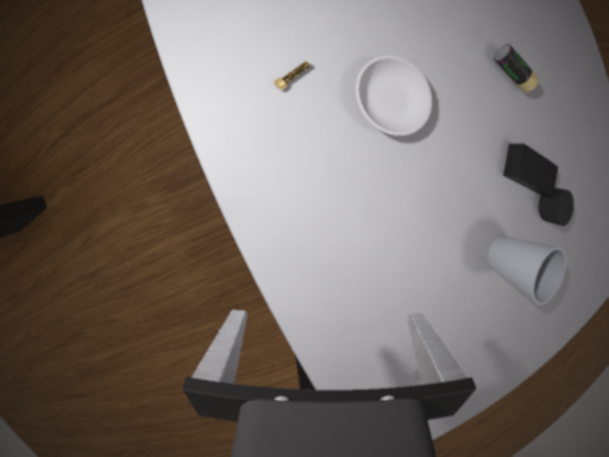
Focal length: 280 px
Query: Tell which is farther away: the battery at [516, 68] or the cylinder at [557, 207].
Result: the cylinder
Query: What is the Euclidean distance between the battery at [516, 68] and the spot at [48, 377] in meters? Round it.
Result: 2.77 m
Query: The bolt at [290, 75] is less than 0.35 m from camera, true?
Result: yes
